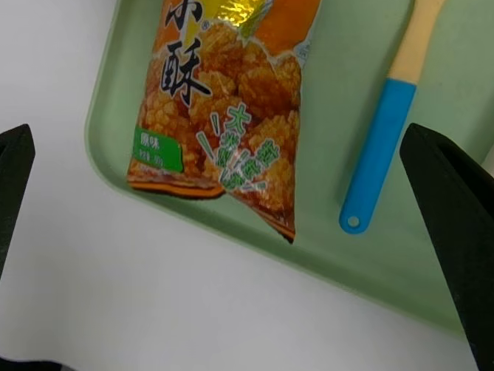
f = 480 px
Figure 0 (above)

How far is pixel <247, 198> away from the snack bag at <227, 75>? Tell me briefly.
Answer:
Straight line: 0.057 m.
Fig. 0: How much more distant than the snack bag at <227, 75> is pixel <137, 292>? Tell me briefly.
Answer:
Looks like 0.094 m.
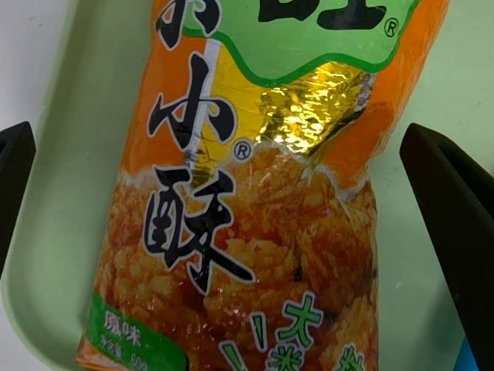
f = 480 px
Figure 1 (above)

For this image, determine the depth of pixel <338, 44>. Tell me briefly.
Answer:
Pixel <338, 44> sits about 0.108 m away.
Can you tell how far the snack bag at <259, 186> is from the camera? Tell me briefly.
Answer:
Depth: 0.112 m.
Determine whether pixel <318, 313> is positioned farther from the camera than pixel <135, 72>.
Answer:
no
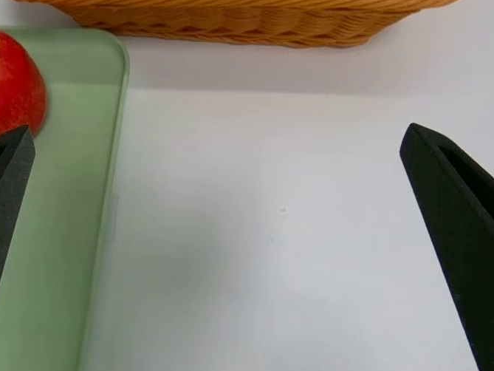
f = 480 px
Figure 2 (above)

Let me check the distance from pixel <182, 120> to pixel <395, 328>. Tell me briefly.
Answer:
Just about 0.185 m.
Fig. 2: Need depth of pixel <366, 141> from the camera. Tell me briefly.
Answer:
It's 0.336 m away.
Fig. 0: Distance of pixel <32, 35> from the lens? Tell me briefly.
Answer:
It's roughly 0.287 m from the lens.
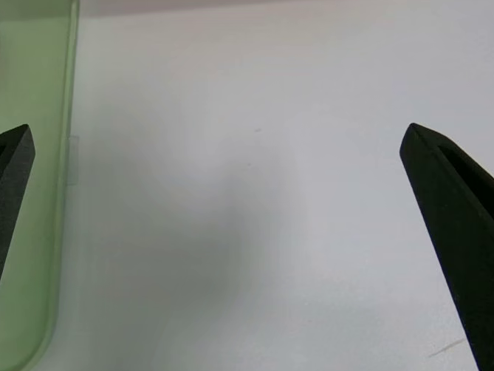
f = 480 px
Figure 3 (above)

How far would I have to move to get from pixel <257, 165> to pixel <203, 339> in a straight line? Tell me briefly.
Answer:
I get 0.098 m.
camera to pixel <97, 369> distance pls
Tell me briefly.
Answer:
I'd estimate 0.243 m.
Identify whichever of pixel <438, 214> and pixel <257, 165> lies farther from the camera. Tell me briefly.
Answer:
Pixel <257, 165> is more distant.
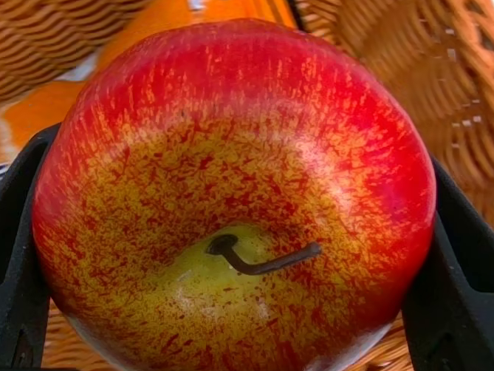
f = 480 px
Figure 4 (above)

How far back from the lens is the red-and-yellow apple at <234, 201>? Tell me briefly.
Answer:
Somewhere near 0.075 m.
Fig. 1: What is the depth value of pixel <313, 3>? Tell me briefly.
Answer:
The camera is 0.107 m from pixel <313, 3>.
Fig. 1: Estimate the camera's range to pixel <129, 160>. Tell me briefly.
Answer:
Its depth is about 0.134 m.
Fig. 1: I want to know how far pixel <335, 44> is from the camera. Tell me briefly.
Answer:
Pixel <335, 44> sits about 0.108 m away.
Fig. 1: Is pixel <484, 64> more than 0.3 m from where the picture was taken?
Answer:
no
